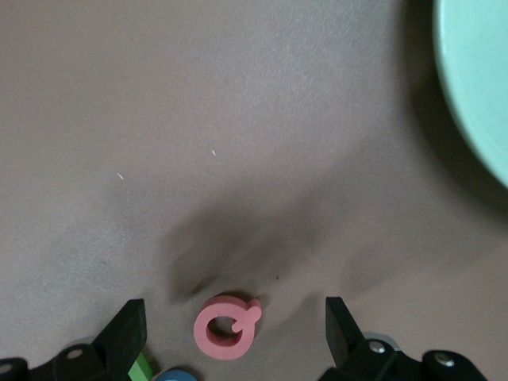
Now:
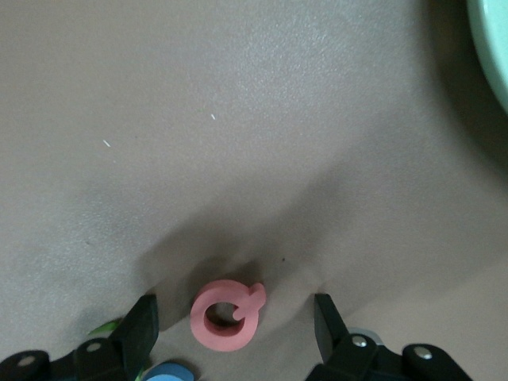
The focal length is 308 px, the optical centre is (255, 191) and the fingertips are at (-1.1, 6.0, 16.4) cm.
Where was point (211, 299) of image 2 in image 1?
[212, 313]
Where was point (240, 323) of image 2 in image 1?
[238, 334]
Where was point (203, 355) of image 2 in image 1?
[206, 363]
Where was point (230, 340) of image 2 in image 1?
[230, 349]
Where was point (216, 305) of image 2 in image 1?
[217, 318]
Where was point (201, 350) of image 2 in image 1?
[204, 358]
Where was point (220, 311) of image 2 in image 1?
[220, 324]
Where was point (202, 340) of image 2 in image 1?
[205, 350]
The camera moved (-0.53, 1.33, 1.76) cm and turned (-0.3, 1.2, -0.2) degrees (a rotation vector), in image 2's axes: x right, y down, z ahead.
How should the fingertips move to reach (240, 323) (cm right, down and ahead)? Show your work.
In image 1: (238, 334)
Lens distortion: small
Corrected for the turn = (238, 334) rotated by (0.3, -1.2, 0.2) degrees = (231, 332)
Parallax in x = 231 - 240 = -9 px, too small to triangulate
Depth by eye ≈ 15.1 cm
Right of the camera = (x - centre x) * depth / focal length = (240 - 255) * 15.1 / 308 = -0.7 cm
Down from the camera = (y - centre y) * depth / focal length = (323 - 191) * 15.1 / 308 = 6.5 cm
From the fingertips = (right, down, depth) - fingertips = (-0.7, 6.5, 15.1) - (-1.1, 6.0, 16.4) = (0.4, 0.5, -1.3) cm
Between the fingers? yes
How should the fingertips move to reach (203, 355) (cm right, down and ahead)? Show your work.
In image 1: (206, 363)
Lens distortion: small
Corrected for the turn = (206, 363) rotated by (0.3, -1.2, 0.2) degrees = (199, 361)
Parallax in y = 361 - 355 = 6 px, too small to triangulate
Depth by eye ≈ 15.4 cm
Right of the camera = (x - centre x) * depth / focal length = (203 - 255) * 15.4 / 308 = -2.6 cm
Down from the camera = (y - centre y) * depth / focal length = (355 - 191) * 15.4 / 308 = 8.2 cm
From the fingertips = (right, down, depth) - fingertips = (-2.6, 8.2, 15.4) - (-1.1, 6.0, 16.4) = (-1.5, 2.2, -1.0) cm
Between the fingers? no
